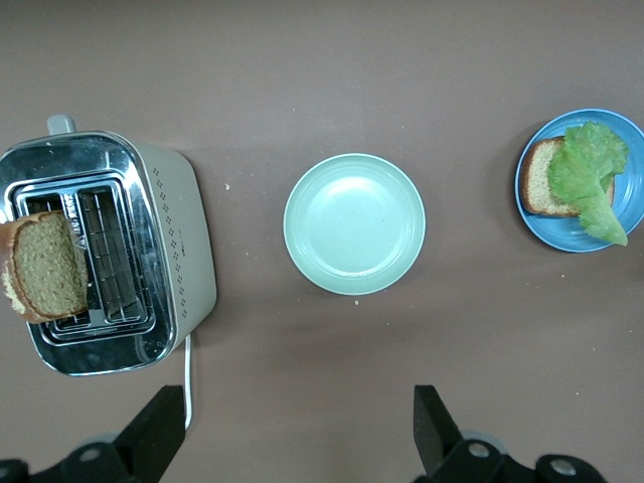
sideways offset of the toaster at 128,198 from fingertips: left 18.4 cm
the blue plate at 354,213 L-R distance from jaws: right 5.2 cm
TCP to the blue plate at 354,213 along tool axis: 40.5 cm
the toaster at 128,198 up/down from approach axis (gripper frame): up 8.9 cm
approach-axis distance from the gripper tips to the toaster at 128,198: 22.7 cm
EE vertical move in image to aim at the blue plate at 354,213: up
